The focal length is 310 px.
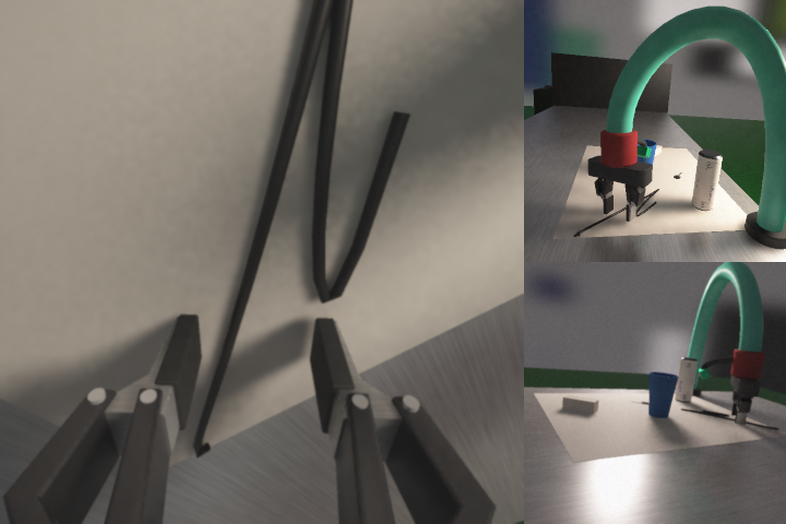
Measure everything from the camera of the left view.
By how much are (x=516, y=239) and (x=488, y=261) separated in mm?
12

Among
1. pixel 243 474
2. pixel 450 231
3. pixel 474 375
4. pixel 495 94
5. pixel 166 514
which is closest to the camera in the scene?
pixel 495 94

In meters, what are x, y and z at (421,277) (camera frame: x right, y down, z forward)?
(0.066, 0.006, 0.128)

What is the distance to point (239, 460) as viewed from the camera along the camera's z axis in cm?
19.2

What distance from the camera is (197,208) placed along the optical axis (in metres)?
0.104

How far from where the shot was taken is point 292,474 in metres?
0.208

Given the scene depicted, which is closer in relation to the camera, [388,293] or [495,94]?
[495,94]

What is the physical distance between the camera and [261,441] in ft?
0.600

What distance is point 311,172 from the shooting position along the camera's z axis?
3.97 inches

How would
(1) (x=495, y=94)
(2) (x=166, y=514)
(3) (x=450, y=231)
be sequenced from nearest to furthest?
(1) (x=495, y=94) → (3) (x=450, y=231) → (2) (x=166, y=514)

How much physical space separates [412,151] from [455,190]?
24mm

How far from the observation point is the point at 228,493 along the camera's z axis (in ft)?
0.701

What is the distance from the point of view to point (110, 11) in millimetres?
76

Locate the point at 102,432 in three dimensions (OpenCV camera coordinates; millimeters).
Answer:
(-46, 49, 88)

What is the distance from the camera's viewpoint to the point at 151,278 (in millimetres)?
117

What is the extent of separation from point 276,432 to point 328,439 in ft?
0.112

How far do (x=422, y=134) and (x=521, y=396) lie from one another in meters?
0.180

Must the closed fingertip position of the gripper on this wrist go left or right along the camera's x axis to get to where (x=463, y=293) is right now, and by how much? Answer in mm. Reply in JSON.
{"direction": "right", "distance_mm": 91}

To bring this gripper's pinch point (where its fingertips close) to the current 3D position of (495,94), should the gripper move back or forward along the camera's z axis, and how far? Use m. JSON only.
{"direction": "back", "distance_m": 0.039}

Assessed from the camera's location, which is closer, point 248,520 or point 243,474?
point 243,474

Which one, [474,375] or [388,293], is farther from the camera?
[474,375]

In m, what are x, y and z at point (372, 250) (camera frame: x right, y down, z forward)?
(0.043, -0.005, 0.119)

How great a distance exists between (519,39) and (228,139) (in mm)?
87

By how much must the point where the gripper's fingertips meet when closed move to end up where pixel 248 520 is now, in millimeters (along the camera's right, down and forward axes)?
(-8, 169, 108)

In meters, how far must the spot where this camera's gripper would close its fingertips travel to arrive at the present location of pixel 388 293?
0.060

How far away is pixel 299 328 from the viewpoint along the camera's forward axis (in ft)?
0.449
